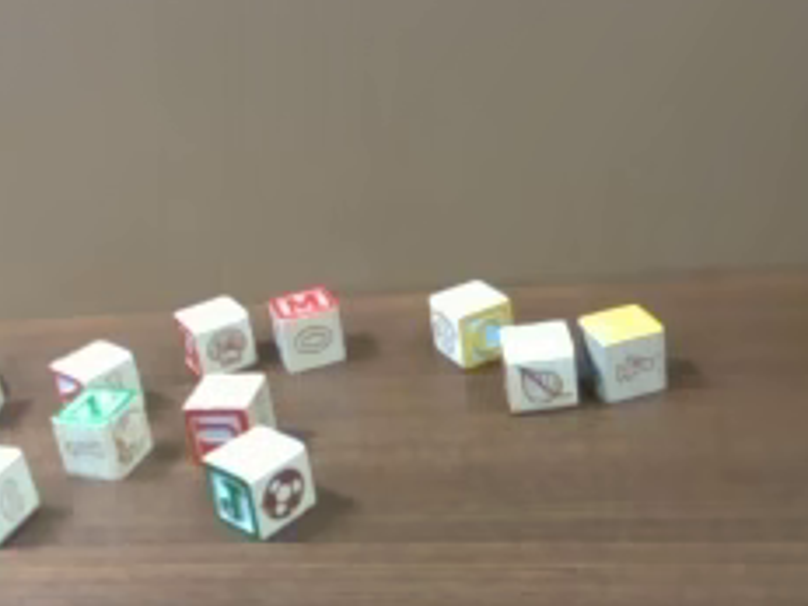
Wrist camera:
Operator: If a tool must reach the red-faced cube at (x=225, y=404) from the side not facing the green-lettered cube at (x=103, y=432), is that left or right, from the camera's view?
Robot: right
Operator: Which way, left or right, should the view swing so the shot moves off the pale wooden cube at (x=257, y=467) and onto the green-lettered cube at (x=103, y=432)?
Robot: left
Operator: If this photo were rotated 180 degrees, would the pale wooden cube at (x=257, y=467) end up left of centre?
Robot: no
